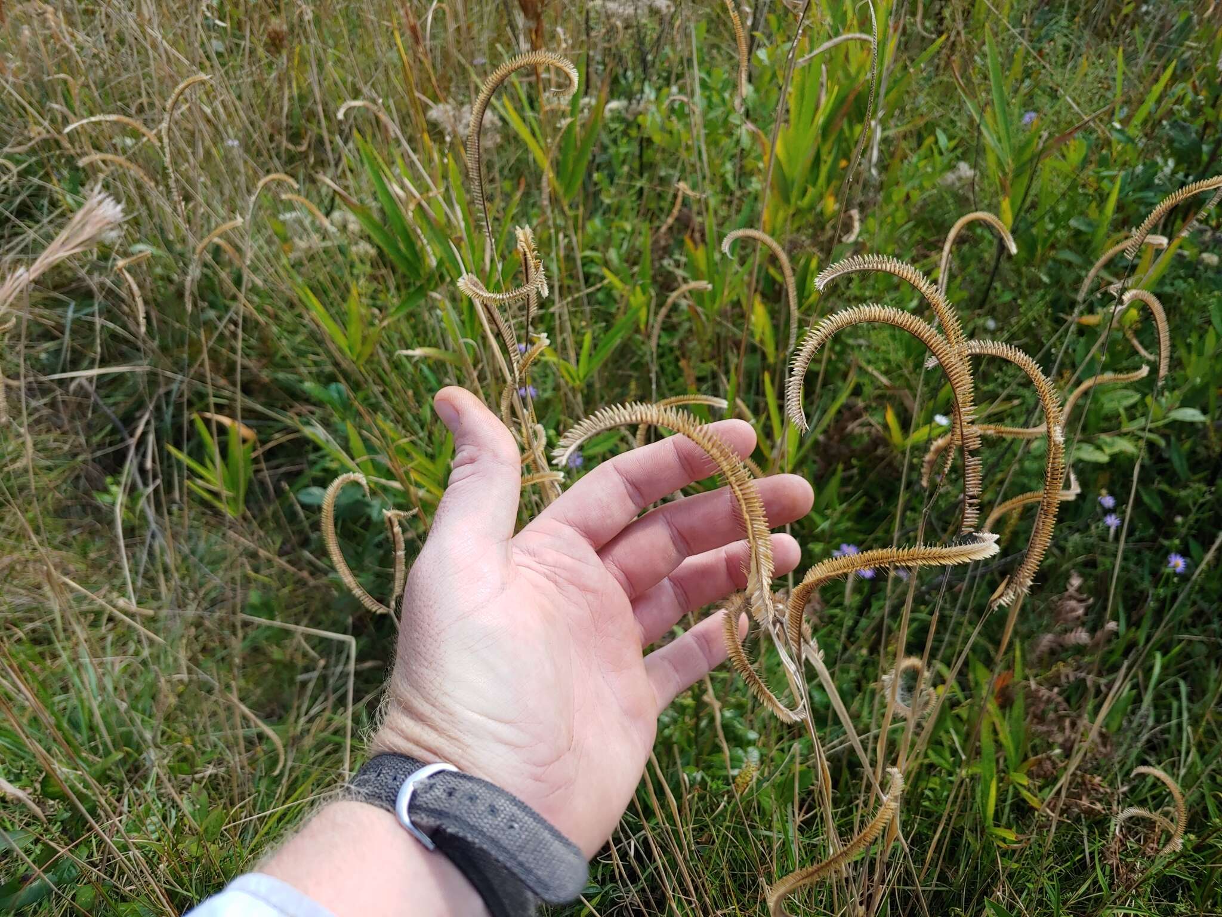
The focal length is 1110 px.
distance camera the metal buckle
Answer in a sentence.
In camera coordinates, the metal buckle has a depth of 0.409 m.
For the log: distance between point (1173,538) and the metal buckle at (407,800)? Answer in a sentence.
The metal buckle at (407,800) lies at a distance from point (1173,538) of about 0.436 m.
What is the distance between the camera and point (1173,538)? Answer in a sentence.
From the lens, point (1173,538) is about 0.604 m away.
